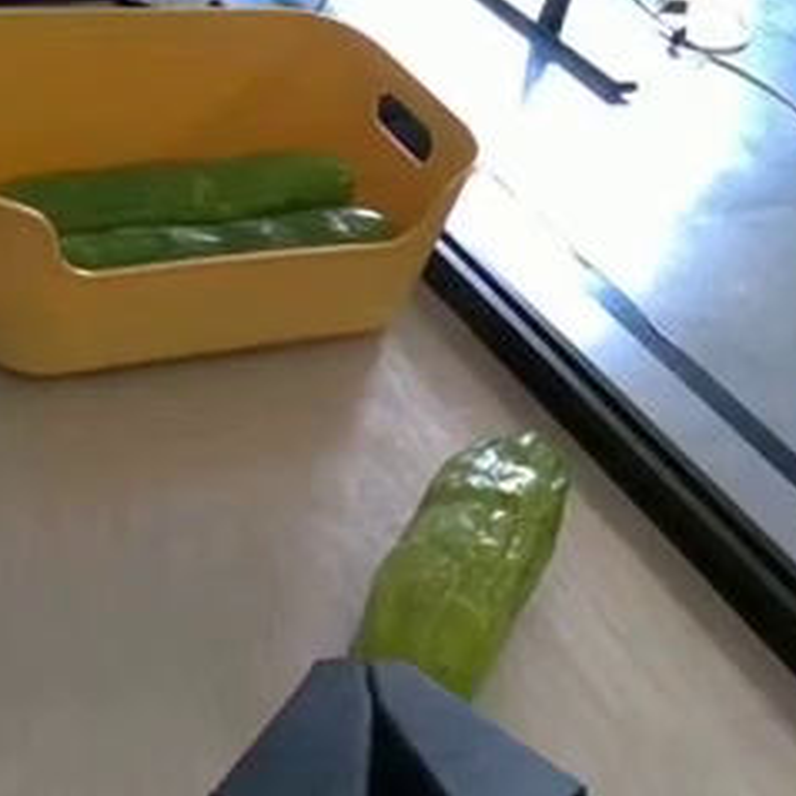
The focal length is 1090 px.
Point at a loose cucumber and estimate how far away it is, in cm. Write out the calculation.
Location: (463, 563)
Edges: (410, 525), (532, 589)
Apparent size = sqrt((532 - 410)**2 + (589 - 525)**2) = 138 px
Real size ~ 4.0 cm
Distance = focal length * real size / apparent size = 1090 * 4.0 / 138 = 31.6 cm
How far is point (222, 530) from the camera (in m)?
0.361
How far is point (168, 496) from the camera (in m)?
0.368
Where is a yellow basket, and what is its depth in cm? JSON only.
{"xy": [175, 165], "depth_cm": 44.9}
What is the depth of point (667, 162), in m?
2.776
